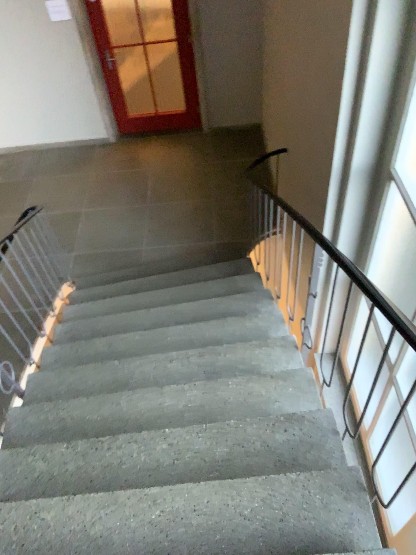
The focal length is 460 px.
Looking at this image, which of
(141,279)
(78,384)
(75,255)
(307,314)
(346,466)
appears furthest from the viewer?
(75,255)

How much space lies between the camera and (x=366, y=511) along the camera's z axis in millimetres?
1683

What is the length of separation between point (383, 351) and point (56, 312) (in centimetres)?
244

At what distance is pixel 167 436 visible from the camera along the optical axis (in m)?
2.12

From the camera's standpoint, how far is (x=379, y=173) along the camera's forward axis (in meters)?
2.38

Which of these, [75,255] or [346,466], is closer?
[346,466]

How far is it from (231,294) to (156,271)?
0.96 meters

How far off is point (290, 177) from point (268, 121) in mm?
1175

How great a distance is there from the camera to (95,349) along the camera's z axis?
119 inches

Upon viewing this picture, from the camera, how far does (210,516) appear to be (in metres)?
1.72

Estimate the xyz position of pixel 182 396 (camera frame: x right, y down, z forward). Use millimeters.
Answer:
(-131, 652, 2422)

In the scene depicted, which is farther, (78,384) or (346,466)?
(78,384)

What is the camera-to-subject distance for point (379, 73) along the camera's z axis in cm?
205

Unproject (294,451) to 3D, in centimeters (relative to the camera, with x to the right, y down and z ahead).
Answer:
(37, 77, 199)

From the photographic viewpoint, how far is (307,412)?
2.22 m

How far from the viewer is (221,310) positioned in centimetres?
333

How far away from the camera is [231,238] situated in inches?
182

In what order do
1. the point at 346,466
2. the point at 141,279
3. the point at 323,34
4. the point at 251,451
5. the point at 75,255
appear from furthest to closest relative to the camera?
the point at 75,255, the point at 141,279, the point at 323,34, the point at 251,451, the point at 346,466

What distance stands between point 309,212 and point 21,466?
2268 mm

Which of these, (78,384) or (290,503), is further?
(78,384)

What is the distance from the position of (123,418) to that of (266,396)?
726mm

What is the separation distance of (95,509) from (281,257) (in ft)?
6.36

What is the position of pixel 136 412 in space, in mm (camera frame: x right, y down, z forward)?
(-356, 708, 2346)
